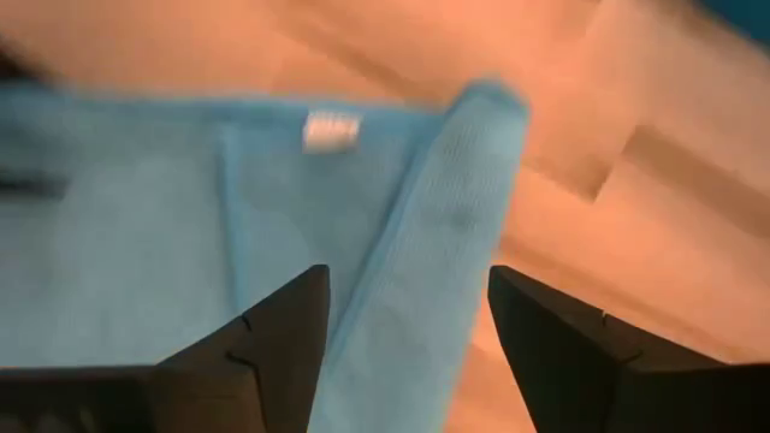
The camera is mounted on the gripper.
What is the current distance between the fingertips and the white tag located at <330, 131> (inches)?
=> around 3.9 in
2 in forward along the gripper axis — would that still leave it short of the turquoise towel located at <209, 202>?
=> yes
The turquoise towel located at <209, 202>, left of the hand or right of it?
=> left
